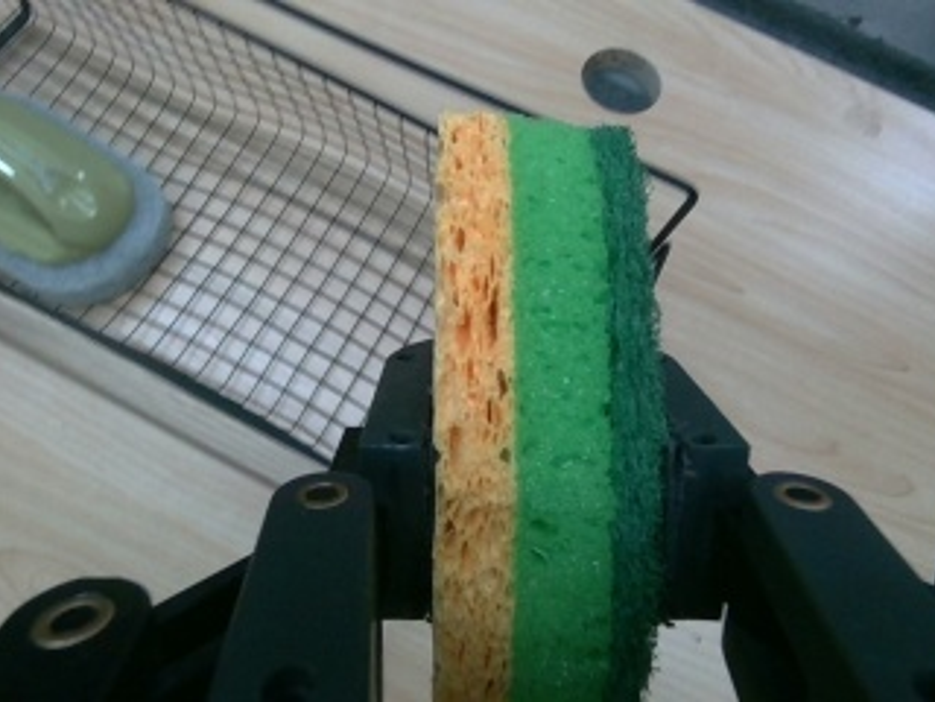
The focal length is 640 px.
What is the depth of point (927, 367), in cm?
34.3
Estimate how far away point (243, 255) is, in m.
0.33
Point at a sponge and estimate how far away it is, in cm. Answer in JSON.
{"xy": [547, 387], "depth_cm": 7.6}
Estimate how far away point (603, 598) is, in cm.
7.3
